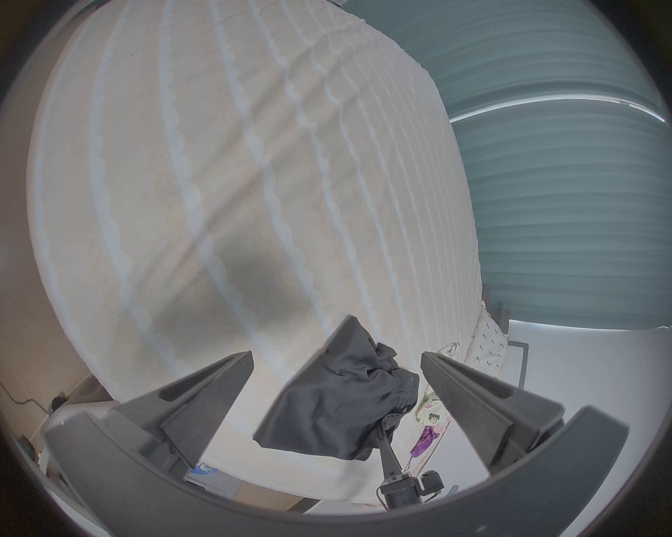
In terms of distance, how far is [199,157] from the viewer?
0.413 ft

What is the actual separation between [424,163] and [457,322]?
2.097 ft

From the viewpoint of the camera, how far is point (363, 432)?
27.4cm

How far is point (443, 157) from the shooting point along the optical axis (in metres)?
0.560

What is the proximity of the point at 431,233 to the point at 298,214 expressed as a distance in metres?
0.377

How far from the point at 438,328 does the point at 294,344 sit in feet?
1.613

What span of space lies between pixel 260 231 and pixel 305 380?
177 millimetres

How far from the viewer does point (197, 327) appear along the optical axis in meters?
0.131

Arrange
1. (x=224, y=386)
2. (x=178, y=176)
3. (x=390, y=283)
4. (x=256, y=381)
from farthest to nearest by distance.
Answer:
(x=390, y=283)
(x=256, y=381)
(x=178, y=176)
(x=224, y=386)

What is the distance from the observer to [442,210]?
1.658ft

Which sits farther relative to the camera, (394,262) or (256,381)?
(394,262)

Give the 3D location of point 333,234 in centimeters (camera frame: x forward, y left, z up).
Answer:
(23.0, 0.3, 4.4)

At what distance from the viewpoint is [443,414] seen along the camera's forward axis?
0.463m

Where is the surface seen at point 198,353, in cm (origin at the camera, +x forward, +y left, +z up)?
(13.0, 12.3, -7.7)

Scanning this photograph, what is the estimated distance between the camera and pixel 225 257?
0.148m

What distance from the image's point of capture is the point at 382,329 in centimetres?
30.5

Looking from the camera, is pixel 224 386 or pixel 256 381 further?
pixel 256 381

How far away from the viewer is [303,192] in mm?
198

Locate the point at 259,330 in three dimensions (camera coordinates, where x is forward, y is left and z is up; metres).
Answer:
(0.170, 0.077, -0.063)

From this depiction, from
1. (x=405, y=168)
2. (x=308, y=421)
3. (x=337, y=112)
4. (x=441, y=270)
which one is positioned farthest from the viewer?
(x=441, y=270)

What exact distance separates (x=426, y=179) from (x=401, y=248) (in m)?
0.245

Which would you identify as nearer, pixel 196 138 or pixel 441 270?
pixel 196 138

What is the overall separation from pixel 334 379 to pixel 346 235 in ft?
0.624
